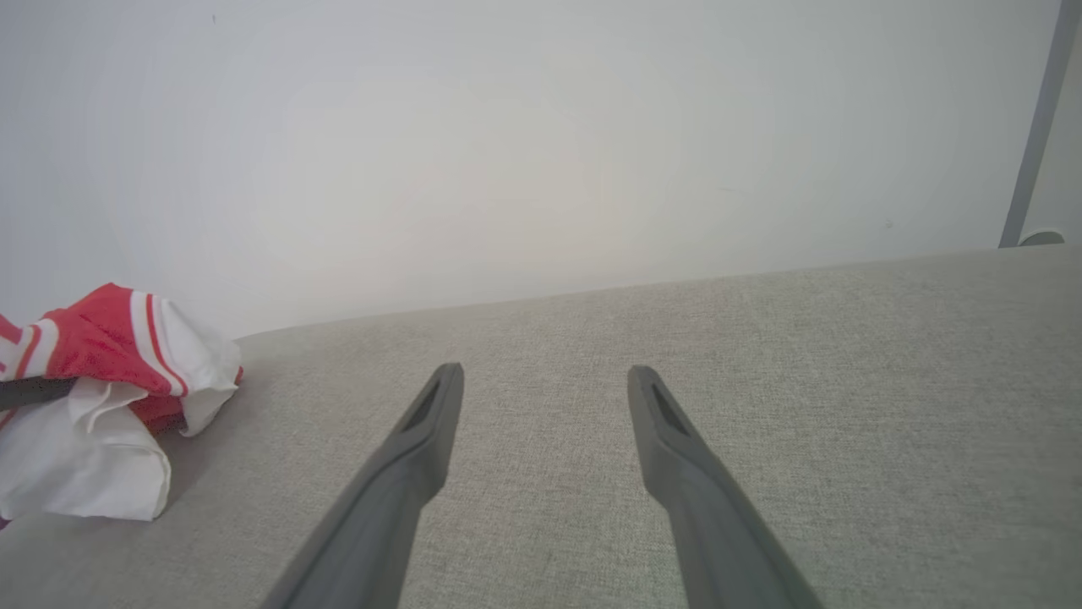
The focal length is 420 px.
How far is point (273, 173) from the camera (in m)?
0.525
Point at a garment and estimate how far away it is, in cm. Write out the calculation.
Position in the image: (155, 366)
Endpoints: (121, 288), (121, 517)
Apparent size = 517 - 288 = 229 px
Real size ≈ 15.2 cm
Depth = focal length × real size / apparent size = 420 × 15.2 / 229 = 27.9 cm
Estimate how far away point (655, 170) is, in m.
0.411
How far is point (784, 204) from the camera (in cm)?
39.7
